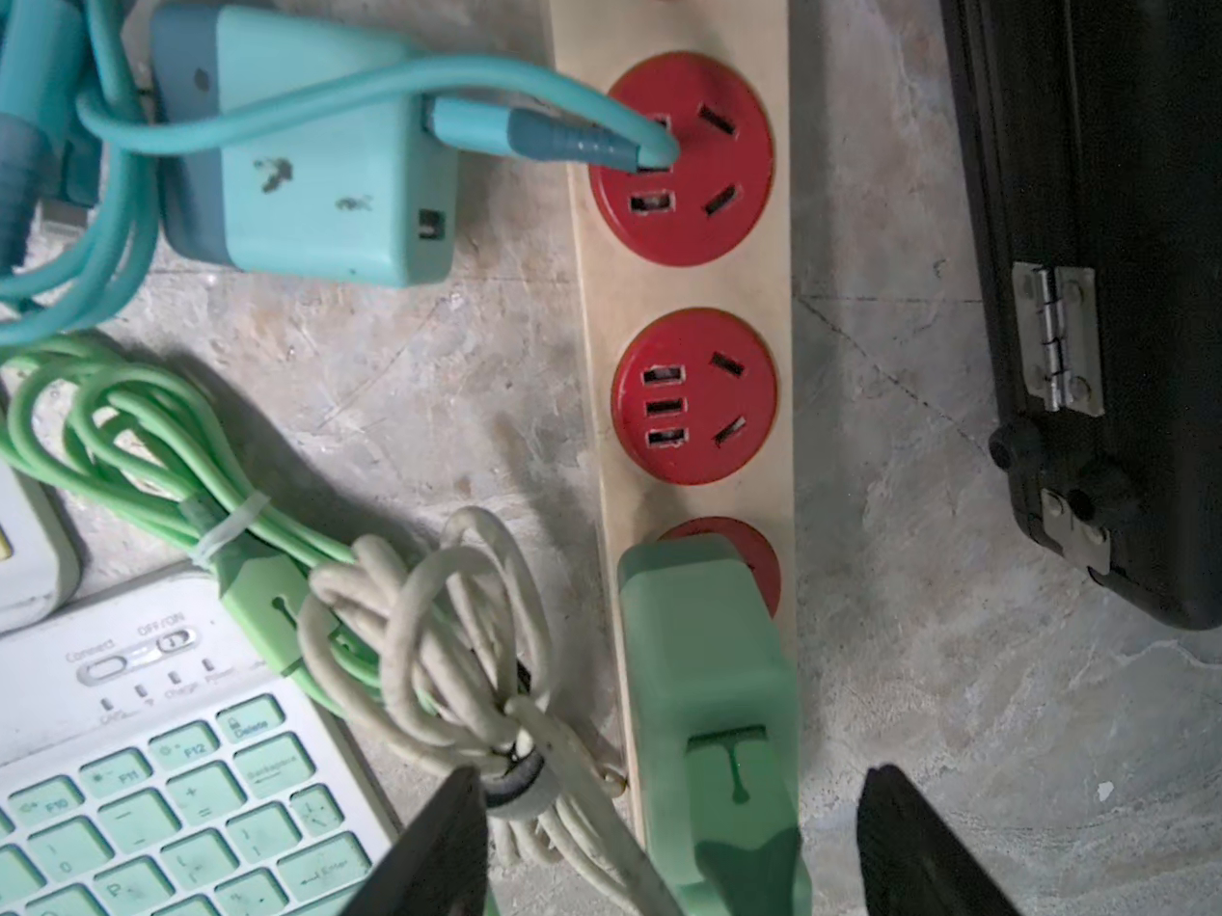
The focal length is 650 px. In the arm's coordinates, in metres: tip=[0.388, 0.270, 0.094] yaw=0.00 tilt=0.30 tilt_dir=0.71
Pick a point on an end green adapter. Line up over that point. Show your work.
End green adapter: at (716, 714)
Going straight down, the gripper lands at: (662, 807)
Offset right in the picture ≈ 0.010 m
Offset up in the picture ≈ 0.009 m
Picture right, in the arm's axes = (cos(yaw), sin(yaw)) = (cos(0.00), sin(0.00)) = (1.000, 0.000)
Picture up, in the arm's axes = (-sin(yaw), cos(yaw)) = (0.000, 1.000)
Move = offset right × picture right + offset up × picture up = 0.010 × (1.000, 0.000) + 0.009 × (0.000, 1.000) = (0.010, 0.009) m
Target = tip + move = (0.388, 0.270) + (0.010, 0.009) = (0.398, 0.279) m
Distance to move = √(0.010² + 0.009²) = 0.013 m
Lined up already (within 0.02 m)? 0.013 < 0.02, so yes
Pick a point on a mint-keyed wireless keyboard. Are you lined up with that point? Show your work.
Mint-keyed wireless keyboard: at (118, 879)
Going straight down, the gripper lands at: (662, 807)
Offset right in the picture ≈ -0.125 m
Offset up in the picture ≈ -0.076 m
Picture right, in the arm's axes = (cos(yaw), sin(yaw)) = (cos(0.00), sin(0.00)) = (1.000, 0.000)
Picture up, in the arm's axes = (-sin(yaw), cos(yaw)) = (0.000, 1.000)
Move = offset right × picture right + offset up × picture up = -0.125 × (1.000, 0.000) + (-0.076) × (0.000, 1.000) = (-0.125, -0.076) m
Target = tip + move = (0.388, 0.270) + (-0.125, -0.076) = (0.263, 0.194) m
Distance to move = √((-0.125)² + (-0.076)²) = 0.146 m
Lined up (within 0.02 m)? 0.146 ≥ 0.02, so no
